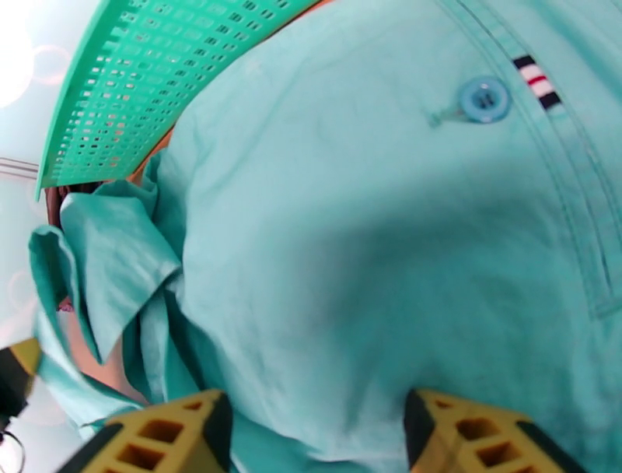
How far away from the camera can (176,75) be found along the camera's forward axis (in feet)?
0.549

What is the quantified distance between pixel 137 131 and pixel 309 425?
22.9 centimetres

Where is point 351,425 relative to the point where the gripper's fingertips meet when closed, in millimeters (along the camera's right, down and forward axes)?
(8, 15, 13)

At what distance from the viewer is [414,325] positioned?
0.320ft

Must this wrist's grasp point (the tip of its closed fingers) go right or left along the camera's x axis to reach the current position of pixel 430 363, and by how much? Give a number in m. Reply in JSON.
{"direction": "right", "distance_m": 0.031}

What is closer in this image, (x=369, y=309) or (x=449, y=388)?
(x=449, y=388)

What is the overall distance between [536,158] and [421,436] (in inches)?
3.35

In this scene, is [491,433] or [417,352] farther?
[417,352]

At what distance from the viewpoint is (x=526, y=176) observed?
7.7 centimetres

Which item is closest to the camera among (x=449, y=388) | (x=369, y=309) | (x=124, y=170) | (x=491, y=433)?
(x=491, y=433)

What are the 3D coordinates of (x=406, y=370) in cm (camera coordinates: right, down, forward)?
(2.7, 4.0, 9.7)

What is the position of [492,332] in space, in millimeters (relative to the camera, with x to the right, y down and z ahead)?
(49, 25, 81)

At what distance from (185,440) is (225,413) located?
0.027 meters

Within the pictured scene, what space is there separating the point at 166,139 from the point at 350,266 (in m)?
0.203

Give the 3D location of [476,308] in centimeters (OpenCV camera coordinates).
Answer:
(4.5, 1.9, 8.5)

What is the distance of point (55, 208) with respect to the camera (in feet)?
1.012

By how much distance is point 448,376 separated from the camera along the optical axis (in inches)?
3.46

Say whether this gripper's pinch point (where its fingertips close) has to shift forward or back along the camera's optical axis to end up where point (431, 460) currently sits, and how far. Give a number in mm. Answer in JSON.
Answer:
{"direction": "back", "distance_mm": 24}

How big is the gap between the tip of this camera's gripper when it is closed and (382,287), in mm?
42

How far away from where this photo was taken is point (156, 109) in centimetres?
19.4

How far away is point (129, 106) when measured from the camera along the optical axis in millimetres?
175

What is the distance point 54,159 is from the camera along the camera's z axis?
180 millimetres

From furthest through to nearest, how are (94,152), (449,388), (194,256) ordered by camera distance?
(94,152)
(194,256)
(449,388)

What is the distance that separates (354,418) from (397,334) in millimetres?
35

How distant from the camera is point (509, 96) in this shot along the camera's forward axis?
0.263ft

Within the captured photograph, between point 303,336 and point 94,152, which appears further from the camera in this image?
point 94,152
